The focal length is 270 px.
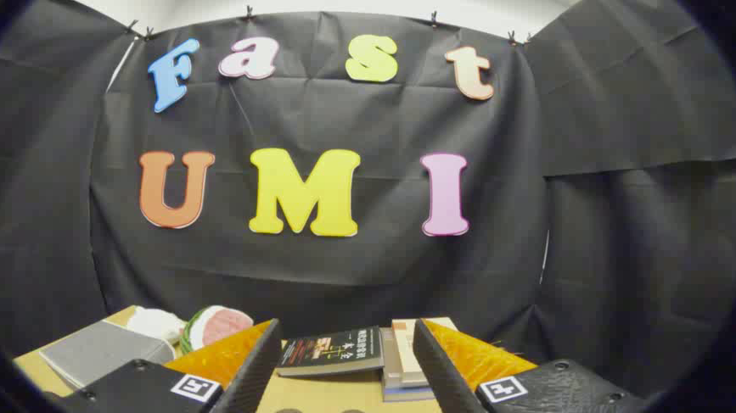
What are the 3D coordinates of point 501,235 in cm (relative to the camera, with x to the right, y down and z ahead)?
(47.2, 11.9, 88.5)

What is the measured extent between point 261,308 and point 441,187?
76.6cm

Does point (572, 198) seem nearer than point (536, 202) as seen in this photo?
Yes

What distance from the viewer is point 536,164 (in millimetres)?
880

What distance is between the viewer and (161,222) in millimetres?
793

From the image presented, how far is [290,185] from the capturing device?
0.856 meters

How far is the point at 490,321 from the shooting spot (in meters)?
0.860

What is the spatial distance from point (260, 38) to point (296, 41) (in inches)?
6.19

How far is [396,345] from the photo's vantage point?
54.8cm

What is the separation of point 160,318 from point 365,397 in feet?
1.901

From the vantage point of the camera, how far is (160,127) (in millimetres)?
801

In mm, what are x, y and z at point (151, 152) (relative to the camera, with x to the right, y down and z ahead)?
(-842, -239, 797)

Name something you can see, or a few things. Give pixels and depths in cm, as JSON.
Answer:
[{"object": "dark-covered book", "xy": [333, 352], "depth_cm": 55.2}]

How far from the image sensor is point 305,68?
863mm

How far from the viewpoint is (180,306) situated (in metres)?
0.776

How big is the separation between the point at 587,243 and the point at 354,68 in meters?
1.063
